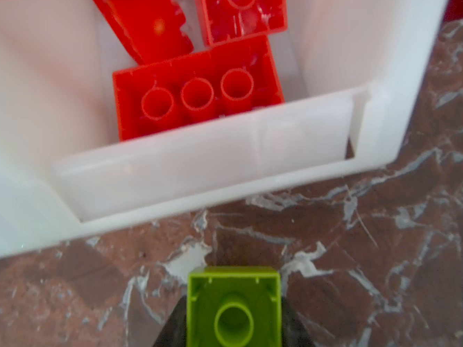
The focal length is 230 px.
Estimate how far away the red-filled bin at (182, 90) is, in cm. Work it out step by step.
Real size ≈ 6.2 cm
Edges: (116, 105), (275, 67)
Apparent size = sqrt((275 - 116)^2 + (105 - 67)^2) = 163 px
Depth = focal length * real size / apparent size = 230 * 6.2 / 163 = 8.7 cm
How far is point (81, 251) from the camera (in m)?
0.110
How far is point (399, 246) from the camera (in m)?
0.101
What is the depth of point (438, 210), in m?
0.103
